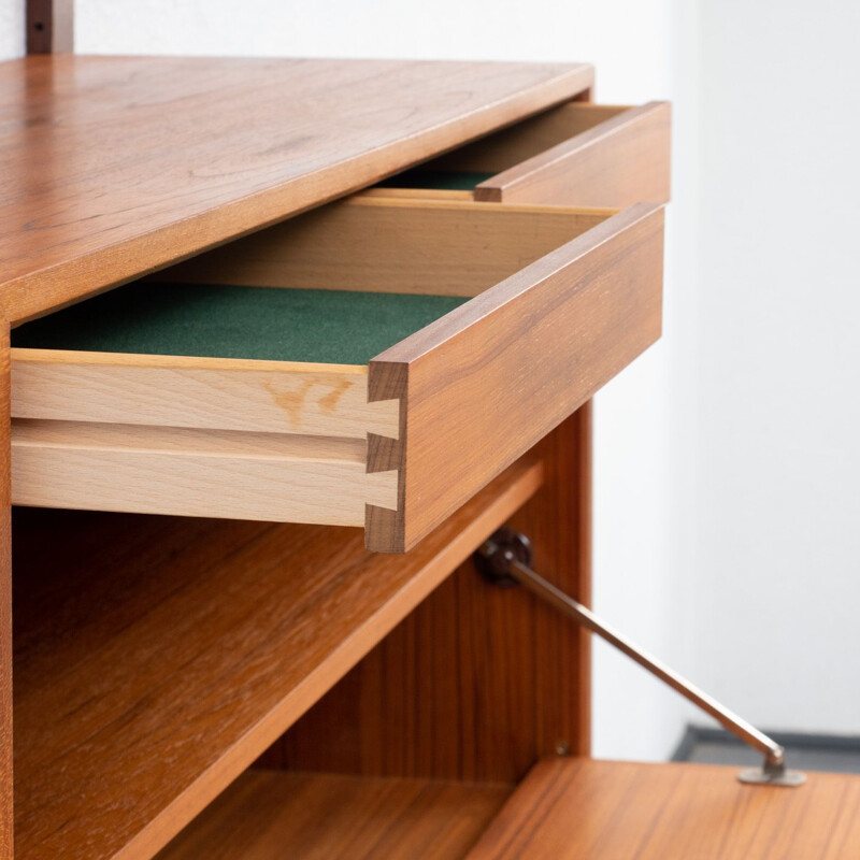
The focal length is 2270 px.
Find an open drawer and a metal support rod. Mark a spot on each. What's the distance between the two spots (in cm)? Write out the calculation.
Open drawer: pixel (334, 363), depth: about 87.1 cm
Metal support rod: pixel (654, 665), depth: about 156.9 cm
Difference across the image: about 26.9 cm
Depth difference = 156.9 - 87.1 = 69.8 cm
Distance = sqrt(difference across the image^2 + depth difference^2) = sqrt(26.9^2 + 69.8^2) = 74.8 cm
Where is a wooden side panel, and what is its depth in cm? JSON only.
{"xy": [392, 247], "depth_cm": 107.2}
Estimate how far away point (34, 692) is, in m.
1.04
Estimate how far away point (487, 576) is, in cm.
161.3
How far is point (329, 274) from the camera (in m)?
1.09
